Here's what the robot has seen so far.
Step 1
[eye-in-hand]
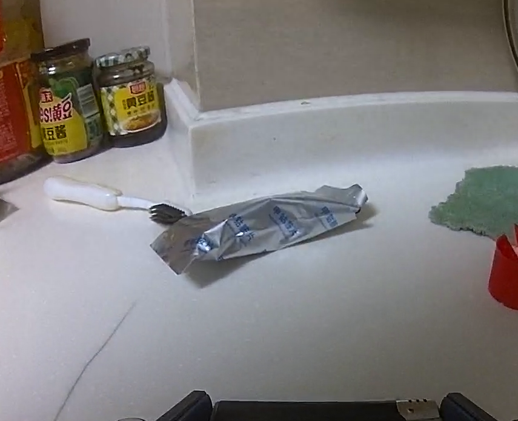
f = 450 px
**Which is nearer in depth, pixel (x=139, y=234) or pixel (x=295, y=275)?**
Going with pixel (x=295, y=275).

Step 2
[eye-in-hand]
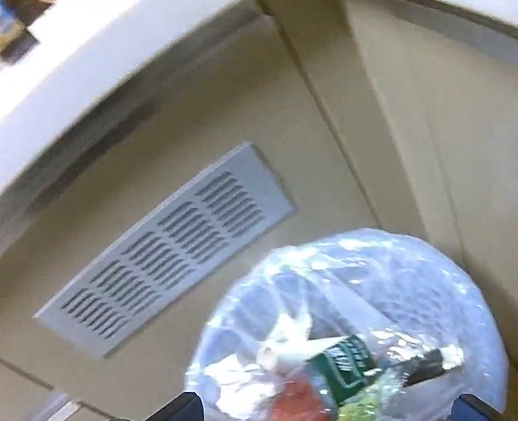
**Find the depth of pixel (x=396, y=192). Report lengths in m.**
Close to 0.416 m.

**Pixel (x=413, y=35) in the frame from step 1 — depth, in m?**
Depth: 0.343 m.

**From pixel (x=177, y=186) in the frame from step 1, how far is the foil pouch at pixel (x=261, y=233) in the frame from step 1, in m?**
Best guess: 0.130 m.

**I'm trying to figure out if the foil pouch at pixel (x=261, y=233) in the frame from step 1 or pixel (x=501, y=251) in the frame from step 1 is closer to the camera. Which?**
It looks like pixel (x=501, y=251) in the frame from step 1 is nearer.

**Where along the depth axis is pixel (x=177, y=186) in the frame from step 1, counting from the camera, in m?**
Close to 0.362 m.

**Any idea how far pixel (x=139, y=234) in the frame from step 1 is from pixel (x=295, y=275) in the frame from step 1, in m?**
approx 0.117 m

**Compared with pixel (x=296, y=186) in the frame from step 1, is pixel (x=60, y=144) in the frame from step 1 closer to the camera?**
No

